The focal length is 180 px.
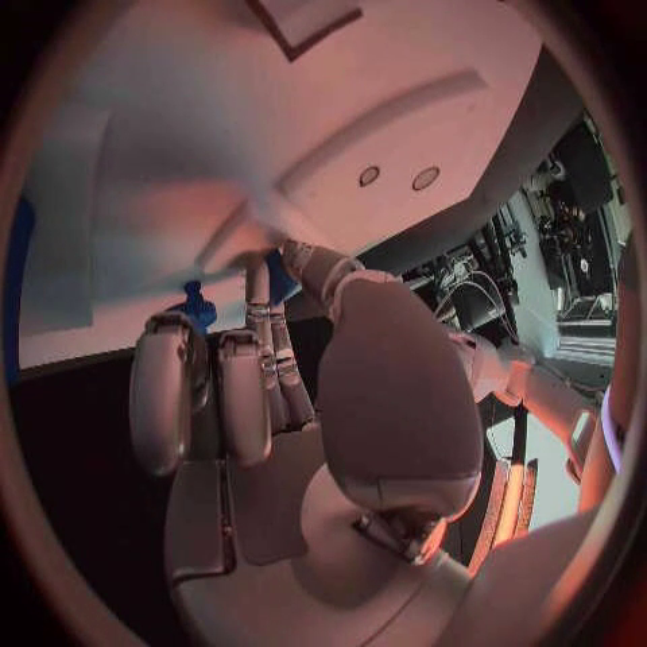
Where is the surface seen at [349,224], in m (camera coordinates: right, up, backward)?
(0.025, 0.061, -0.130)

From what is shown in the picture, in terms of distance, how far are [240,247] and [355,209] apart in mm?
78

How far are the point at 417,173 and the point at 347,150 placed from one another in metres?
0.061

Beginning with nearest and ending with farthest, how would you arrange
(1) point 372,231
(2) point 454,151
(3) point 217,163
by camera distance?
(3) point 217,163 < (2) point 454,151 < (1) point 372,231

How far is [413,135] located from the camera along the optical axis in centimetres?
6.3

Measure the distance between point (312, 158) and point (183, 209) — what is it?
0.204 ft

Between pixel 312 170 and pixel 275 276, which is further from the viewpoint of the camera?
pixel 275 276

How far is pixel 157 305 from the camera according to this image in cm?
11.3

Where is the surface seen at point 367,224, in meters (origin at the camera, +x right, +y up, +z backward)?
(0.042, 0.067, -0.141)

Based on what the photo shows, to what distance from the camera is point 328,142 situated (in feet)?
0.213

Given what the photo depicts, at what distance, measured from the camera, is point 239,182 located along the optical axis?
68 mm

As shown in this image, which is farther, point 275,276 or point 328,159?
point 275,276

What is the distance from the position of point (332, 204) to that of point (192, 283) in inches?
4.38

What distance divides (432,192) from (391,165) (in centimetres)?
7.1

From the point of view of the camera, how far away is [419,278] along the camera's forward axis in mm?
1296

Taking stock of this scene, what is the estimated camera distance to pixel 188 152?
4.4 cm

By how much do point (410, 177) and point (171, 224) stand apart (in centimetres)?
14.0

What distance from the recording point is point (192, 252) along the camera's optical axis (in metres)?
0.091

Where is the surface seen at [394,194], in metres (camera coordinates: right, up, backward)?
(0.054, 0.073, -0.110)

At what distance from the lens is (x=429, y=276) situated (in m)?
1.253

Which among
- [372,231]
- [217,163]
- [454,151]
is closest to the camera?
[217,163]

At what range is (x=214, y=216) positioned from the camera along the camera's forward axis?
0.256ft

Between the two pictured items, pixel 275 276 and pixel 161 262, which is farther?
pixel 275 276
